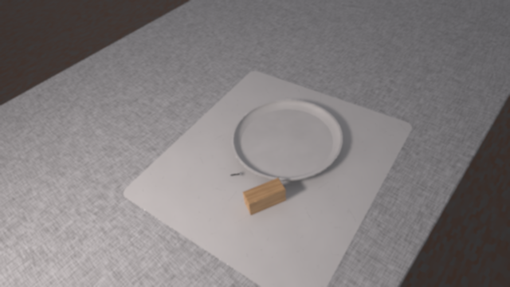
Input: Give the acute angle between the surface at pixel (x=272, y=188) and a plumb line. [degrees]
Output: 89°
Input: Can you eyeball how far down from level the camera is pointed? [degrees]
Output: 47°
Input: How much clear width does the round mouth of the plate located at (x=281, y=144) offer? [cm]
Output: 19 cm
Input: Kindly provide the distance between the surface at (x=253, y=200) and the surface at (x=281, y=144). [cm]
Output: 14 cm
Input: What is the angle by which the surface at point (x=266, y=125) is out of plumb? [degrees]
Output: 90°
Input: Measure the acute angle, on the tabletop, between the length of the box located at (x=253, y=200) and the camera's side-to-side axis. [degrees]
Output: 23°
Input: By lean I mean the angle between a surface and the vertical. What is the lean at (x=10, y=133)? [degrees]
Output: 90°
